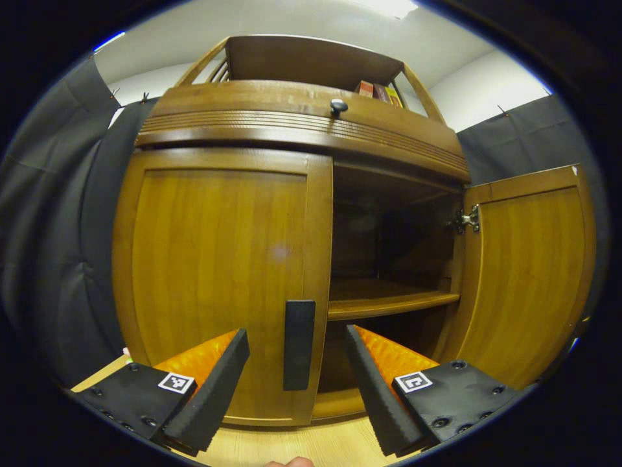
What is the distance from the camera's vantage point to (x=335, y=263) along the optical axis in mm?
622

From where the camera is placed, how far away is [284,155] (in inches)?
9.83

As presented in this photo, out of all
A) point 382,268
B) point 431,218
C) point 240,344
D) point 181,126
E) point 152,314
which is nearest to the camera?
point 240,344

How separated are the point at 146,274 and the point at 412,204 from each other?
0.574m

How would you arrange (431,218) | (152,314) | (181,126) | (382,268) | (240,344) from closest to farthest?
1. (240,344)
2. (152,314)
3. (181,126)
4. (431,218)
5. (382,268)

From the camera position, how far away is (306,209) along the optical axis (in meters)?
0.251

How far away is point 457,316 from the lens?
0.296 m

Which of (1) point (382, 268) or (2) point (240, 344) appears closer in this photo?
(2) point (240, 344)

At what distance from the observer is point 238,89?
243 mm

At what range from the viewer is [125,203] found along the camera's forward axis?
0.610 feet

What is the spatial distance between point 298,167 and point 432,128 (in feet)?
1.016

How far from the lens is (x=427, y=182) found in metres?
0.315

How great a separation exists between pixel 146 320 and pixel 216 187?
221 mm

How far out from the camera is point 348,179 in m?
0.348

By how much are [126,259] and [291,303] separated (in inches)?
8.58

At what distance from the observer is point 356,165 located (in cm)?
28.3

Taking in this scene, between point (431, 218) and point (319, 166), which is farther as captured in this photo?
point (431, 218)

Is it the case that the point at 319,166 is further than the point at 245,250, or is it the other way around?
the point at 319,166

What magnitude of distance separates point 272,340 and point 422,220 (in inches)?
17.29

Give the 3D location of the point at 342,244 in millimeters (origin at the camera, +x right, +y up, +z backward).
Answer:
(97, -39, -628)

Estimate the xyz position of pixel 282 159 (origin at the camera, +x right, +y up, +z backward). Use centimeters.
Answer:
(-3.5, 10.8, -24.9)

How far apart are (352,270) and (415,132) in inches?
18.83

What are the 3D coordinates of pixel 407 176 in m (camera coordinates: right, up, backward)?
(0.162, 0.106, -0.306)
